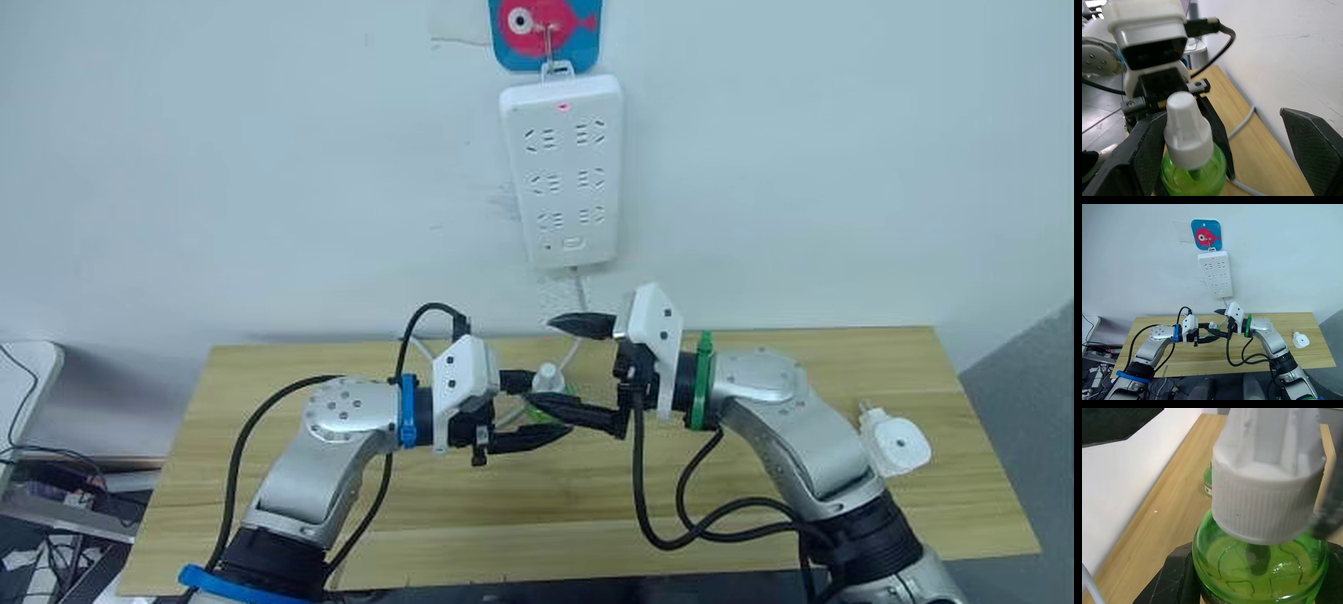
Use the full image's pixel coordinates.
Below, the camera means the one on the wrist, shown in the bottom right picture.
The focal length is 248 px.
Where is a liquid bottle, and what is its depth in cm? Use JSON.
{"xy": [1260, 578], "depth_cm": 6.6}
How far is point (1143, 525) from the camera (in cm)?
33.9
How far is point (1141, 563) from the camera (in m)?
0.294
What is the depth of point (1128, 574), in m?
0.283
